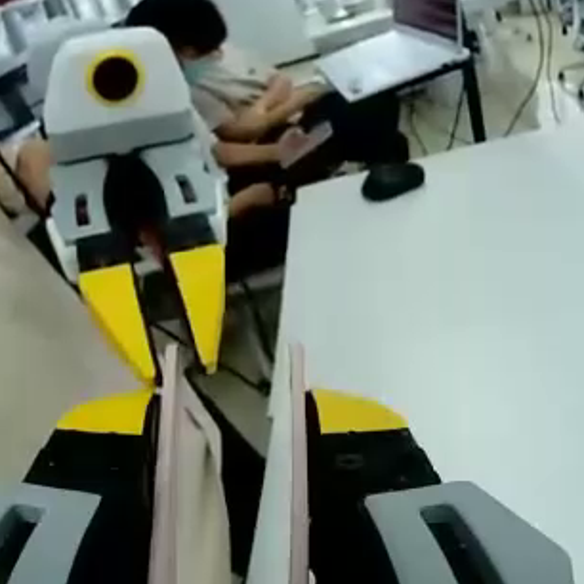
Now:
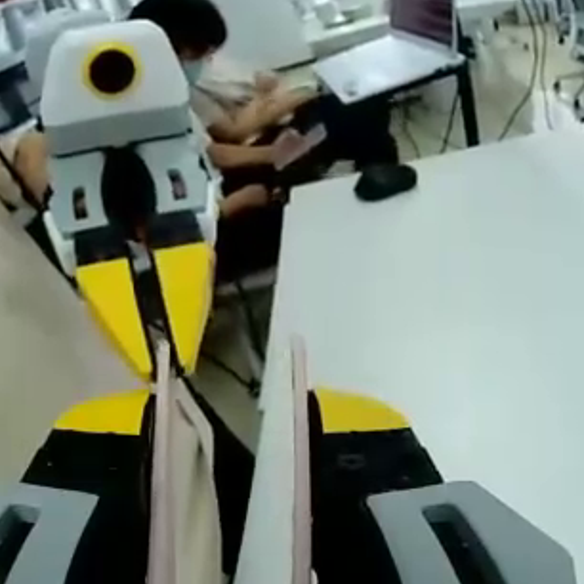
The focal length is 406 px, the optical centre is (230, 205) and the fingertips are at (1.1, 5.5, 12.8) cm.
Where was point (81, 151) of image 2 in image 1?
[84, 159]
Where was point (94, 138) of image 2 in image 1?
[98, 145]
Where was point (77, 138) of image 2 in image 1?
[80, 145]
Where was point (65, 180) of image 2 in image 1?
[68, 187]
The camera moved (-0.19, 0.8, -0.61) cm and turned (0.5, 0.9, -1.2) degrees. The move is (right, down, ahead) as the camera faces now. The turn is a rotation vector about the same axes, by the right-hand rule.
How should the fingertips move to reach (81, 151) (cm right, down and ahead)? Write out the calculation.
Match in image 1: (84, 159)
Lens distortion: small
With the camera's turn undone = (84, 159) rotated by (-0.5, -0.9, 1.2) degrees = (78, 159)
Shift in y = 159 - 151 = 8 px, too small to triangulate
Estimated depth ≈ 19.0 cm
Right of the camera ≈ -7.4 cm
Down from the camera ≈ -2.7 cm
Offset = (right, down, depth) - fingertips = (-7.4, -2.7, 19.0) - (1.1, 5.5, 12.8) = (-8.5, -8.2, 6.2) cm
Is that point where the fingertips would close? no
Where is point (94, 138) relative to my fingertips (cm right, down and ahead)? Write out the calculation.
Match in image 1: (98, 145)
Lens distortion: small
With the camera's turn undone = (98, 145) rotated by (-0.5, -0.9, 1.2) degrees = (92, 145)
Shift in y = 145 - 138 = 7 px, too small to triangulate
Estimated depth ≈ 18.6 cm
Right of the camera ≈ -6.6 cm
Down from the camera ≈ -3.3 cm
Offset = (right, down, depth) - fingertips = (-6.6, -3.3, 18.6) - (1.1, 5.5, 12.8) = (-7.7, -8.8, 5.8) cm
Is that point where the fingertips would close? no
